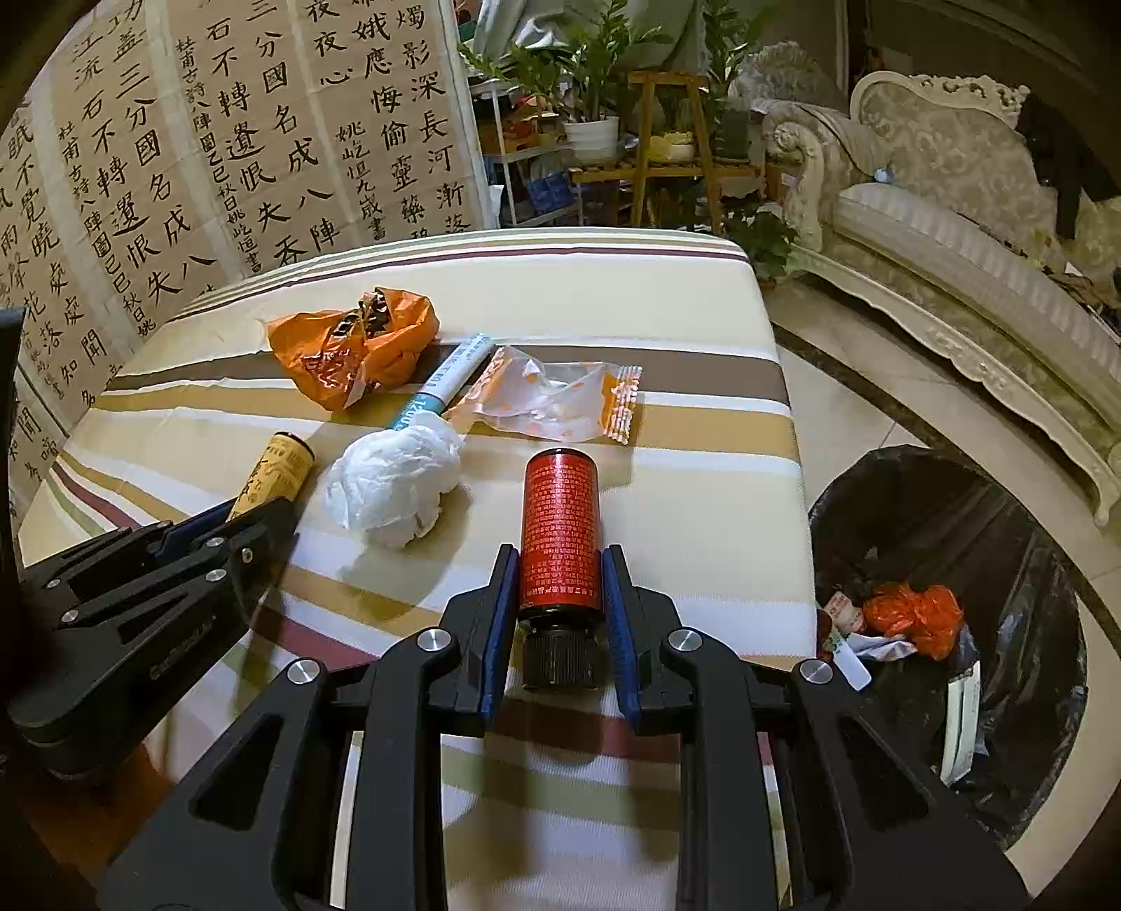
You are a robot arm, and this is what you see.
Q: Work out how far the red-labelled bottle is from the camera's viewpoint. Answer in a sentence.
A: In camera coordinates, the red-labelled bottle has a depth of 4.0 inches.
Q: The red-labelled bottle — how wide is it in reality? Answer in a sentence.
A: The real-world width of the red-labelled bottle is close to 0.8 inches.
